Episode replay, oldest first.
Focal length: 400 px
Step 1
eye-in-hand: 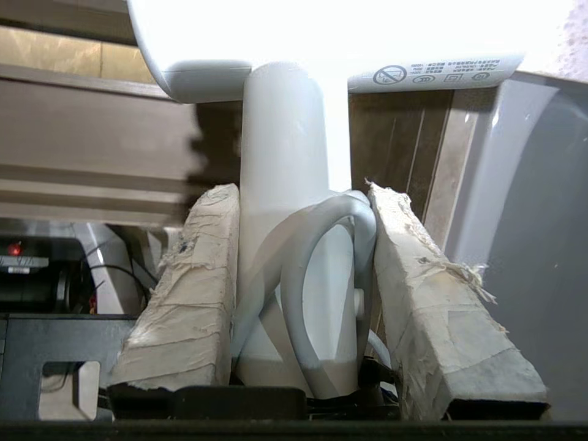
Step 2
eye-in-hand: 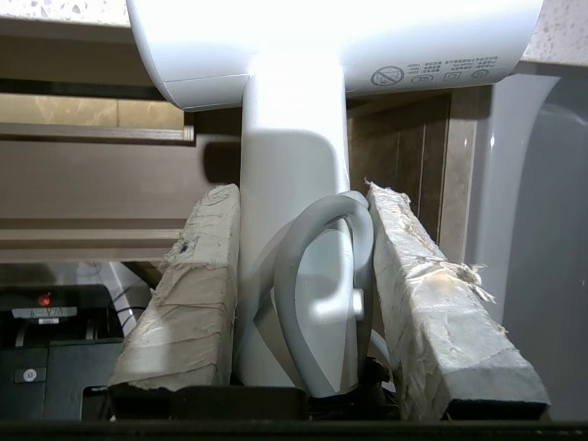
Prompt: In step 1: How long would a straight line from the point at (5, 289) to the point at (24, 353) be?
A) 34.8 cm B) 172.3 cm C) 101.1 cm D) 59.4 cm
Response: D

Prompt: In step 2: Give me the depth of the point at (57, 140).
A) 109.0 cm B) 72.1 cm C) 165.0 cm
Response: B

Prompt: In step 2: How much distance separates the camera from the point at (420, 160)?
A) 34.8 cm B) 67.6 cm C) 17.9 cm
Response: B

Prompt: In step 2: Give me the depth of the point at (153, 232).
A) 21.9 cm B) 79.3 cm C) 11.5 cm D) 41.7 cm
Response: B

